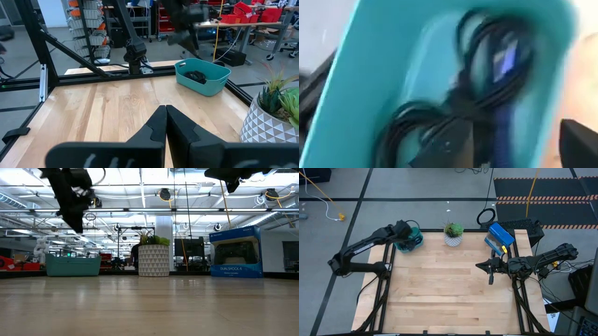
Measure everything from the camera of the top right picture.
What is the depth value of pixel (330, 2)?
Around 1230 mm.
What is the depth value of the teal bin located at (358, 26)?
Around 253 mm.
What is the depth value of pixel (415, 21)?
Around 292 mm.
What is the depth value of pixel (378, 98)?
Around 287 mm.
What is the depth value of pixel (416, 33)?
Around 300 mm.
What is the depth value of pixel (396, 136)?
Around 293 mm.
